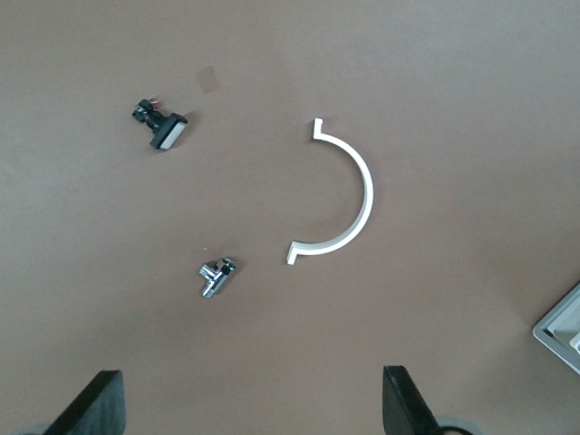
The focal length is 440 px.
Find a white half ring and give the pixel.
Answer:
(368, 192)

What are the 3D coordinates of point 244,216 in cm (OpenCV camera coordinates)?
(-6.2, -0.1, 58.9)

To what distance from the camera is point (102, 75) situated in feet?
1.810

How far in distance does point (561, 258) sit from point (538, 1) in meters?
0.335

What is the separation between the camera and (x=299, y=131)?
56.7cm

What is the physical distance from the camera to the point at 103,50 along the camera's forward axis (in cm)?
54.6

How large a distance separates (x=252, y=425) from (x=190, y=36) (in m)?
0.551

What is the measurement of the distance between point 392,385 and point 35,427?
71.1 cm

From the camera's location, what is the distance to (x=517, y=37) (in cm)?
54.3

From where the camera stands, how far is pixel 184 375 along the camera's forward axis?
63.7 cm

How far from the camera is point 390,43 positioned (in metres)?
0.545

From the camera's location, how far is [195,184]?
1.904ft

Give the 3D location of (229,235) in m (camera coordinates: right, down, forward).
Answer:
(-0.082, 0.023, 0.595)

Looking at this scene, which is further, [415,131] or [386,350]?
[386,350]

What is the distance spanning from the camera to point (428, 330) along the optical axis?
623mm

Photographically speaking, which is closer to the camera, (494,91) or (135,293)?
(494,91)

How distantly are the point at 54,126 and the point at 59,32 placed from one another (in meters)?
0.118

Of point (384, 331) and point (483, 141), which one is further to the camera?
point (384, 331)
